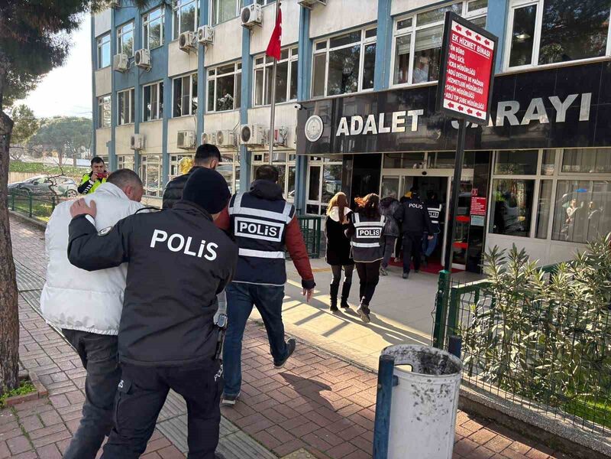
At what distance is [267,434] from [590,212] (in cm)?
746

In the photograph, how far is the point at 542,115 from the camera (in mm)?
8094

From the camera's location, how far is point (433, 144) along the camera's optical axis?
379 inches

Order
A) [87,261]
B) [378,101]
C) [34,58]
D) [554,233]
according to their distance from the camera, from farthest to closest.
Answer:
[378,101] → [554,233] → [34,58] → [87,261]

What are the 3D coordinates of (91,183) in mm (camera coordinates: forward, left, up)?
(6930, 3196, 689)

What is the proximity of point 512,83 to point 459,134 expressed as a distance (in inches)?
222

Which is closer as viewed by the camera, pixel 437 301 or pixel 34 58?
pixel 437 301

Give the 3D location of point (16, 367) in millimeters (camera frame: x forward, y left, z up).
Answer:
(3781, 2353, -1122)

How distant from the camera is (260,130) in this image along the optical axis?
14000mm

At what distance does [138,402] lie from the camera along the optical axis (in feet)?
7.57

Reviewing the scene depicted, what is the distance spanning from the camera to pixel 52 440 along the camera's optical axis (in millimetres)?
3203

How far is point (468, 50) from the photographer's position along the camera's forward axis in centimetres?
379

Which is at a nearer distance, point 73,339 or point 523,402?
point 73,339

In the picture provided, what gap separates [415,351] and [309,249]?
8.11m

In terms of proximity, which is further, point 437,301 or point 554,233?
point 554,233

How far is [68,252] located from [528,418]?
338 centimetres

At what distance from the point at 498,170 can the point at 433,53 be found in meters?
2.99

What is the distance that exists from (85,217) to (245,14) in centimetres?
1360

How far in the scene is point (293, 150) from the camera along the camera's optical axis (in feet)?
46.0

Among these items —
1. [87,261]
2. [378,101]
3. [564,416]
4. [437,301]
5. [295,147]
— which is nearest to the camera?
[87,261]

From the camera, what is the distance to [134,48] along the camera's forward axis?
20984 millimetres

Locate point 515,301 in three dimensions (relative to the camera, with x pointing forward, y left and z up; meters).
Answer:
(3.84, -1.74, -0.59)

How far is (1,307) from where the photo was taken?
12.0ft
